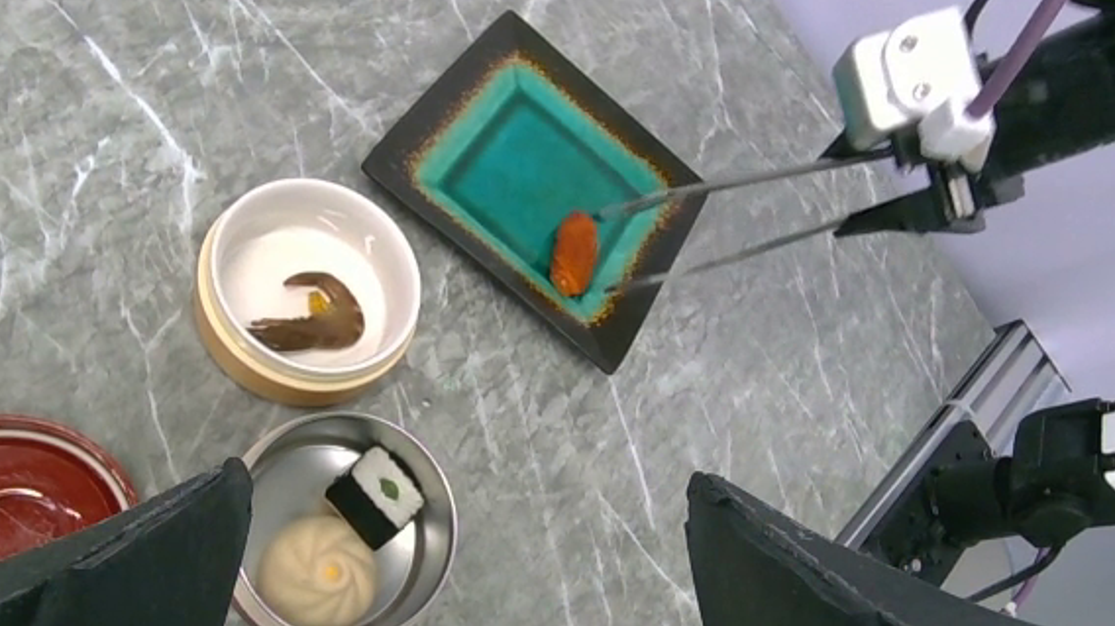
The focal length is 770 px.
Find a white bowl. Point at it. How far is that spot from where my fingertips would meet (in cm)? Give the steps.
Where the fingertips would meet: pixel (465, 487), depth ≈ 14.9 cm
White bowl: pixel (295, 224), depth ≈ 42.5 cm
Forward = object depth − fingertip depth = 42.5 − 14.9 = 27.6 cm
Right of the fingertips ≈ -10.5 cm
Down from the fingertips ≈ -11.2 cm
Straight-line distance = √(forward² + right² + down²) = √(27.6² + (-10.5)² + (-11.2)²) = 31.6 cm
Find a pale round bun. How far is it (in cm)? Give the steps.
Location: (317, 572)
Edges: (278, 536), (360, 618)
Size in the image = √((360 − 278)² + (618 − 536)²) = 116 px
Actual size ≈ 5.5 cm
Distance = focal length × actual size / size in the image = 770 × 5.5 / 116 = 36.5 cm
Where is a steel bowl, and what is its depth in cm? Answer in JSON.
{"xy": [299, 458], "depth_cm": 39.9}
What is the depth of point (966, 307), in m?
0.77
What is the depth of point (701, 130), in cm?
65.8
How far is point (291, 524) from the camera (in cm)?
37.7
